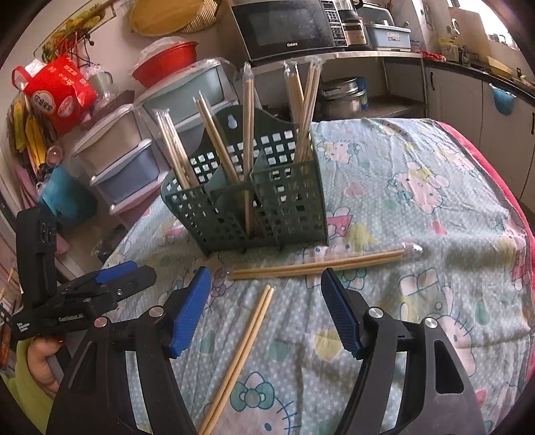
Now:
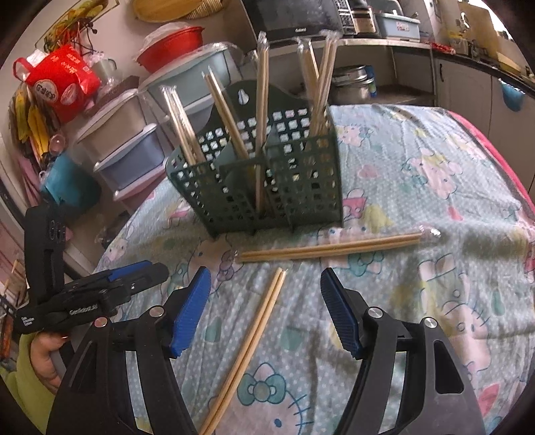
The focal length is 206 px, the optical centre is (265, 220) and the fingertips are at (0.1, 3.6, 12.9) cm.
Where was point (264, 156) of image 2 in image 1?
[251, 183]
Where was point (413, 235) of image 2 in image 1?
[395, 251]
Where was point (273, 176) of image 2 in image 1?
[260, 200]
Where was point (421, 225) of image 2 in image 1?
[403, 242]
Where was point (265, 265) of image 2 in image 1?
[254, 282]
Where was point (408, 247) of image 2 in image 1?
[390, 263]
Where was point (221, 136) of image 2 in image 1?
[212, 159]
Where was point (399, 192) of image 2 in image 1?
[383, 209]
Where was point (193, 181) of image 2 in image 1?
[187, 203]
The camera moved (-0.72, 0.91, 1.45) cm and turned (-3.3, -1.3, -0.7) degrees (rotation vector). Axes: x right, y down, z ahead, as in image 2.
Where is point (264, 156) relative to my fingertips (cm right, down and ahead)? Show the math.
In image 1: (251, 183)
Lens distortion: too large to triangulate
Depth by eye ≈ 17.2 cm
Right of the camera ≈ -0.1 cm
Down from the camera ≈ -5.5 cm
Offset = (right, down, depth) - fingertips = (-0.1, -5.5, 17.2) - (0.1, 3.6, 12.9) = (-0.2, -9.1, 4.3) cm
Would the fingertips close on that exact spot? no
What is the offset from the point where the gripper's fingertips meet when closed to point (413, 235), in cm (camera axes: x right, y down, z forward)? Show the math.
In image 1: (395, 251)
Lens distortion: too large to triangulate
Depth by eye ≈ 16.1 cm
Right of the camera ≈ 14.2 cm
Down from the camera ≈ 1.4 cm
Offset = (right, down, depth) - fingertips = (14.2, 1.4, 16.1) - (0.1, 3.6, 12.9) = (14.1, -2.2, 3.2) cm
Would the fingertips close on that exact spot? no
